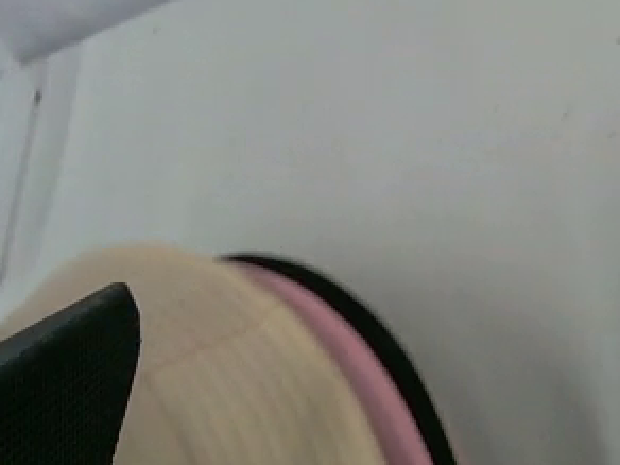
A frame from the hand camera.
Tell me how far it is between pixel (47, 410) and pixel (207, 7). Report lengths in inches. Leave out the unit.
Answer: 22.0
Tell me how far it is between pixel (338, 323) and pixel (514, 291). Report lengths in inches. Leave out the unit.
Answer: 5.8
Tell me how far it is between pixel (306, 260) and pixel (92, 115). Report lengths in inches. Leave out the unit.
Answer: 10.4
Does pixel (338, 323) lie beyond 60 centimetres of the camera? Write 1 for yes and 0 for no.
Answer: 0
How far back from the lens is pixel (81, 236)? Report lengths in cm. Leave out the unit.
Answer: 60.4
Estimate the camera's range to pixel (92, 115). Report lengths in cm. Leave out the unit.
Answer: 65.8
